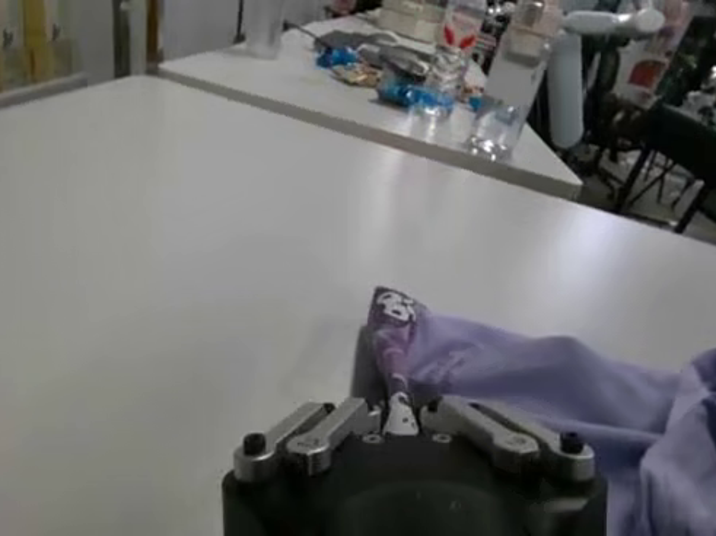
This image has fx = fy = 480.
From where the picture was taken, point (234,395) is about 21.0 centimeters away.
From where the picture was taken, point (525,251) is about 41.1 centimeters away.
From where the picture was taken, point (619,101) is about 341.0 centimeters away.
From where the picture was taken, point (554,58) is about 200.5 centimeters away.
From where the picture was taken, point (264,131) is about 50.1 centimeters away.
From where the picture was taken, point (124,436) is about 18.1 centimeters away.
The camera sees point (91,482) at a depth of 16.4 centimeters.
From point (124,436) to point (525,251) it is 33.6 centimeters.
